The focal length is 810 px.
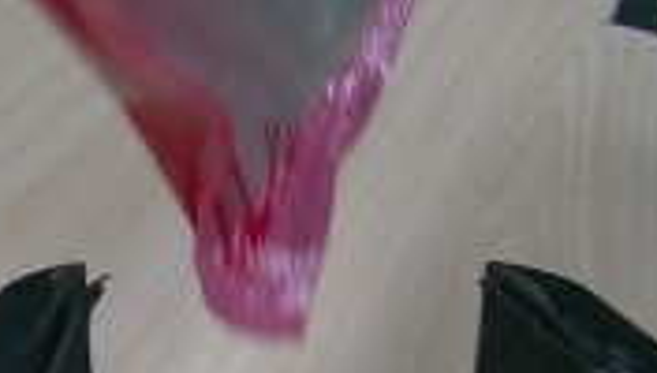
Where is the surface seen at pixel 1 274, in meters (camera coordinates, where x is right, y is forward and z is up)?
(-0.080, 0.189, -0.021)

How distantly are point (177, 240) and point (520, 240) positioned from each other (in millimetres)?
90

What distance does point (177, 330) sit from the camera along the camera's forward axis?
0.597 feet

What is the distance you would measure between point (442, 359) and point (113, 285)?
7.9 centimetres

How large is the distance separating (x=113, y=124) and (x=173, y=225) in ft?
0.170

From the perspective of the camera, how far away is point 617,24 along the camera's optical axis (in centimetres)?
32.1

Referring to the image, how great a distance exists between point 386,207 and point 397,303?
3.7cm

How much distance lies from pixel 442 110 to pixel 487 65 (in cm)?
3.5

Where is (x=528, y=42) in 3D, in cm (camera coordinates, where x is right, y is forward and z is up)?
(7.0, 30.7, 5.0)

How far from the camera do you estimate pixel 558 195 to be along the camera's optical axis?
0.237m

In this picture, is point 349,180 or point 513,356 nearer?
point 513,356

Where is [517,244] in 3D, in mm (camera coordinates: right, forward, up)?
(48, 219, -16)

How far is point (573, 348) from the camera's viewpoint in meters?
0.087

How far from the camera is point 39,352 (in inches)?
3.01

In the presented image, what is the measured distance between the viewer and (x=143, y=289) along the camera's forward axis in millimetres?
191

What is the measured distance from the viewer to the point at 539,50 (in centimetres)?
30.4

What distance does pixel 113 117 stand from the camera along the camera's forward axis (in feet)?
0.821

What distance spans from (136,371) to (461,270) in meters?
0.086

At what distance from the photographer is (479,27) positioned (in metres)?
0.314
